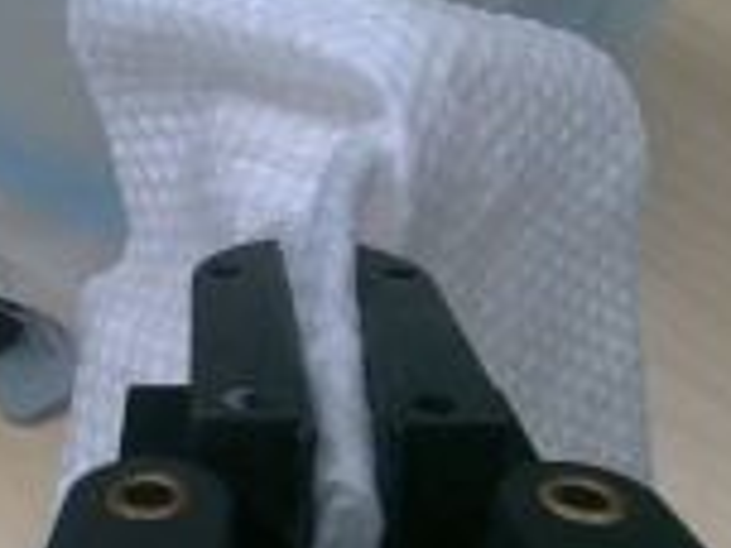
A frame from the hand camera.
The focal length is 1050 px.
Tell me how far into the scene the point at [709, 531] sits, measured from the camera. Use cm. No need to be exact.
~36 cm
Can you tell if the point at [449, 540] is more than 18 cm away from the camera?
Nope
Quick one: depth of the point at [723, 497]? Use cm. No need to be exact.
~37 cm
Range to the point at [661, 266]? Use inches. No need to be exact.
~17 in
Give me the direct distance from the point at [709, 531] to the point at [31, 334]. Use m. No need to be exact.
~0.24 m
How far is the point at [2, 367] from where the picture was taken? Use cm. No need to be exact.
~37 cm
